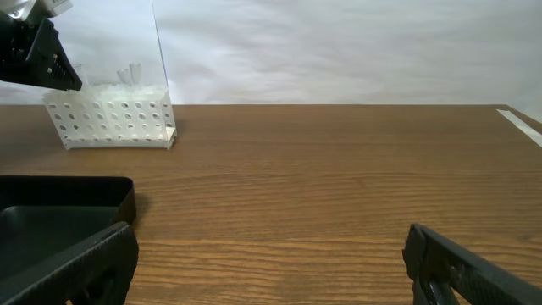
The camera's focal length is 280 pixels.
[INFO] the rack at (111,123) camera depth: 45cm
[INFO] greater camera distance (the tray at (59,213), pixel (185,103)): Pixel (185,103)
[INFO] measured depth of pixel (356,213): 35cm
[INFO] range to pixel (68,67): 39cm
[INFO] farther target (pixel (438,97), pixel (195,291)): Pixel (438,97)
